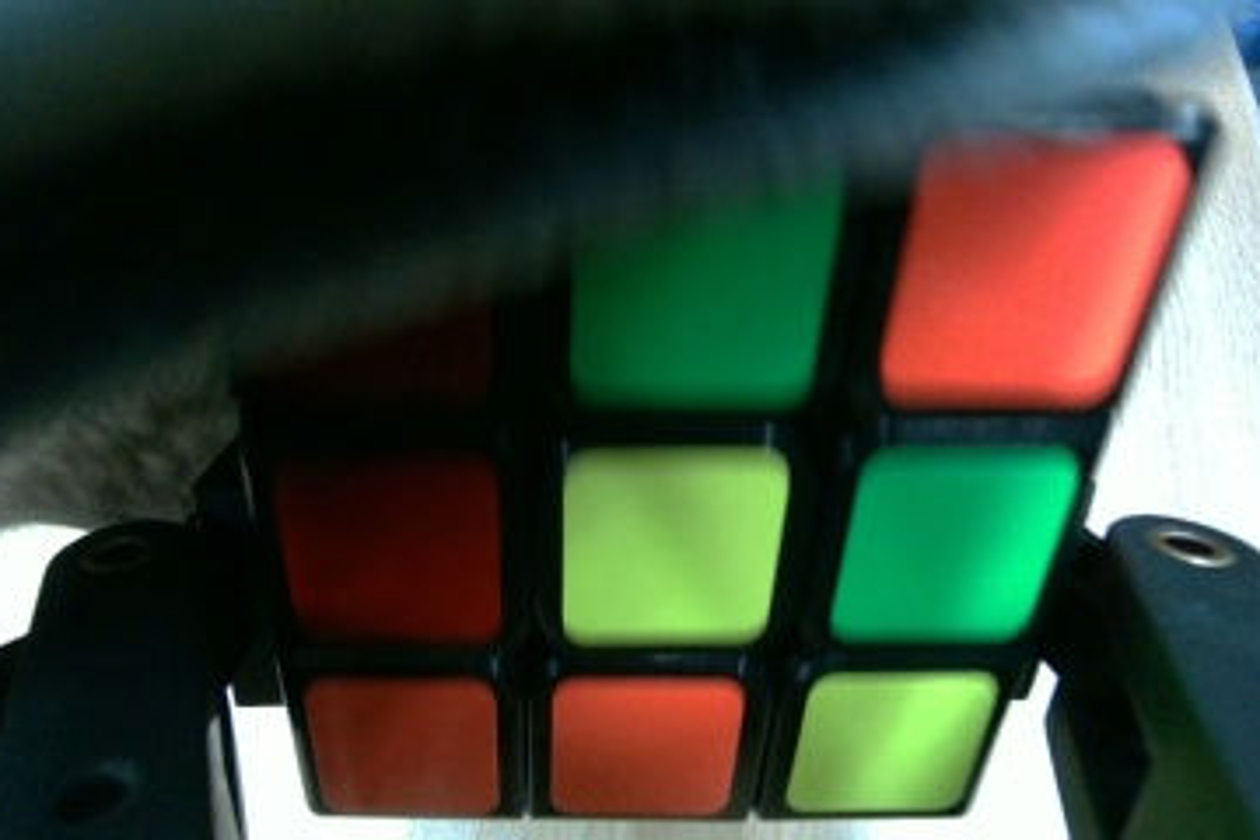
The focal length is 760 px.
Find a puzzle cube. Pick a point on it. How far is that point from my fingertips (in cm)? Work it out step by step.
Where the fingertips would meet: pixel (624, 433), depth ≈ 11.2 cm
Puzzle cube: pixel (673, 540), depth ≈ 6.6 cm
Ahead = object depth - fingertip depth = 6.6 - 11.2 = -4.6 cm
Right of the fingertips ≈ 0.0 cm
Down from the fingertips ≈ 0.9 cm
Total distance = √(ahead² + right² + down²) = √((-4.6)² + 0.0² + 0.9²) = 4.7 cm
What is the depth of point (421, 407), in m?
0.062
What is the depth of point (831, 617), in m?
0.070
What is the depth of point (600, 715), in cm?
7.5
